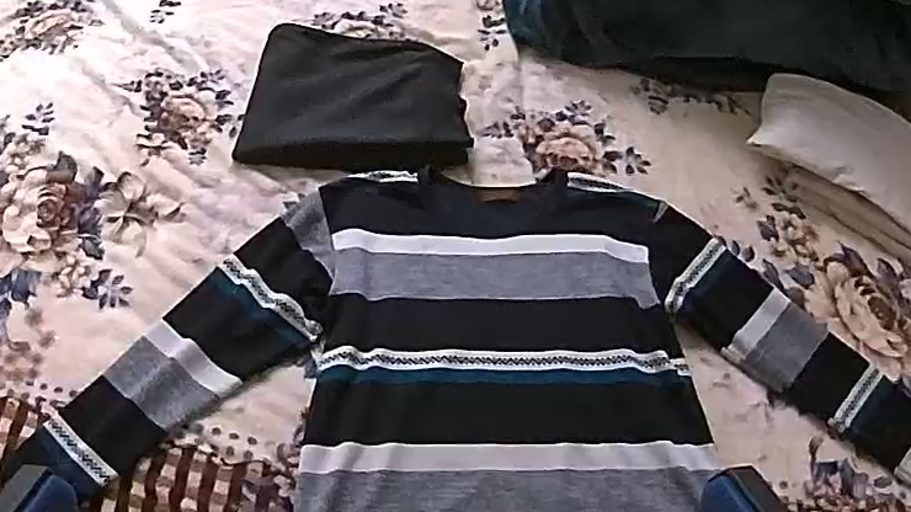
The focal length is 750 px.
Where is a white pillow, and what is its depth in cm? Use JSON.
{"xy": [846, 139], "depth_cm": 95.6}
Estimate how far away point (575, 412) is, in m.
0.761
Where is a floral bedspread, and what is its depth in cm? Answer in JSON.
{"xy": [46, 177], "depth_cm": 98.4}
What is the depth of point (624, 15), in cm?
106.7
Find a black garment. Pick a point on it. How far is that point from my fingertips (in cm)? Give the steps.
Where the fingertips would meet: pixel (389, 445), depth ~ 13.1 cm
Black garment: pixel (333, 100), depth ~ 102.9 cm
Ahead = object depth - fingertip depth = 102.9 - 13.1 = 89.8 cm
Right of the fingertips ~ -8.1 cm
Down from the fingertips ~ -24.5 cm
Straight-line distance = sqrt(ahead**2 + right**2 + down**2) = sqrt(89.8**2 + (-8.1)**2 + (-24.5)**2) = 93.4 cm
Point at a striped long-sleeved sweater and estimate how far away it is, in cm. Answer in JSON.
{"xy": [504, 472], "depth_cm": 71.8}
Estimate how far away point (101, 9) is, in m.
1.244
